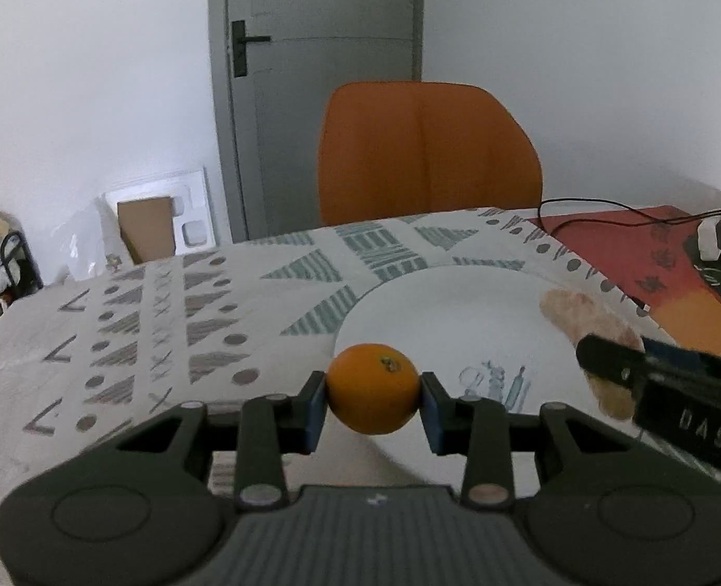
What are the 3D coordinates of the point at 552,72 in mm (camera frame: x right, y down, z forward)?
(532, -622, 865)

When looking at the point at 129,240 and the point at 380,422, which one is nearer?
the point at 380,422

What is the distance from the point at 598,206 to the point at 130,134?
1.566 m

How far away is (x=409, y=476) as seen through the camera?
0.648ft

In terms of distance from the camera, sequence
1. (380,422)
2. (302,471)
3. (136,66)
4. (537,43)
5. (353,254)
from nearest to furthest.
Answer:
(380,422) → (302,471) → (353,254) → (537,43) → (136,66)

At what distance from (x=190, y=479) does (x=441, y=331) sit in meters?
0.240

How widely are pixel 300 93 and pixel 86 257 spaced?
3.507 feet

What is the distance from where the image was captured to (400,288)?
0.291 metres

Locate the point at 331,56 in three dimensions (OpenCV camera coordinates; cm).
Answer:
(-12.6, -95.5, 135.8)

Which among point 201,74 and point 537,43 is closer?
point 537,43

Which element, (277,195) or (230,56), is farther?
(277,195)

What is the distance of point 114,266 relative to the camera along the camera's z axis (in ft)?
4.169

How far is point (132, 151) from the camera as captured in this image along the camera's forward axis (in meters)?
1.290

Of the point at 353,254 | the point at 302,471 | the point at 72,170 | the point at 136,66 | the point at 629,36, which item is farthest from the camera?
the point at 72,170

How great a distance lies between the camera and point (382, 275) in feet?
1.187

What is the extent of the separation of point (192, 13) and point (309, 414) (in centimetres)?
159.2

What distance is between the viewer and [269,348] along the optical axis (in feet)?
0.932

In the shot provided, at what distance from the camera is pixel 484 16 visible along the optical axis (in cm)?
102.8

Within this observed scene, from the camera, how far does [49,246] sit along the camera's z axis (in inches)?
51.52

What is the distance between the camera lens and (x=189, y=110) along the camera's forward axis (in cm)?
129.5

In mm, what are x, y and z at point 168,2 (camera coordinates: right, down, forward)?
(-739, -1087, 1023)

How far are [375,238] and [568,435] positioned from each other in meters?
0.373

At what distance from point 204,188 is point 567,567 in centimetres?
164.1
